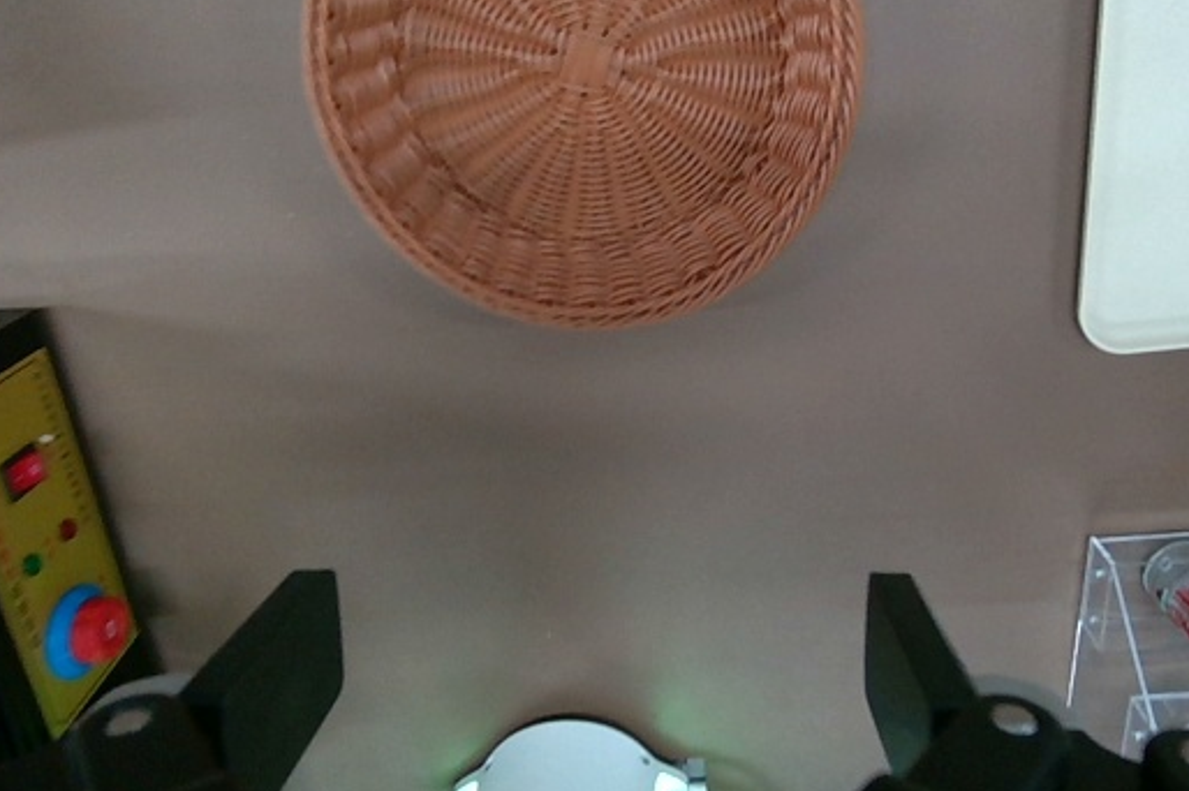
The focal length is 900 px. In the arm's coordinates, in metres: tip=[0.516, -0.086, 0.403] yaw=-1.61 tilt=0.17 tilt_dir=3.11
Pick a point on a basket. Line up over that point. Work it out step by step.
Basket: pixel (586, 31)
Going straight down, the gripper lands at: (651, 169)
Offset right in the picture ≈ -0.035 m
Offset up in the picture ≈ 0.079 m
Picture right, in the arm's axes = (cos(yaw), sin(yaw)) = (cos(-1.61), sin(-1.61)) = (-0.039, -0.999)
Picture up, in the arm's axes = (-sin(yaw), cos(yaw)) = (0.999, -0.039)
Move = offset right × picture right + offset up × picture up = -0.035 × (-0.039, -0.999) + 0.079 × (0.999, -0.039) = (0.080, 0.032) m
Goal = tip + move = (0.516, -0.086) + (0.080, 0.032) = (0.596, -0.054) m
Length of the move = √(0.080² + 0.032²) = 0.086 m
Lined up already (within 0.02 m)? 0.086 ≥ 0.02, so no
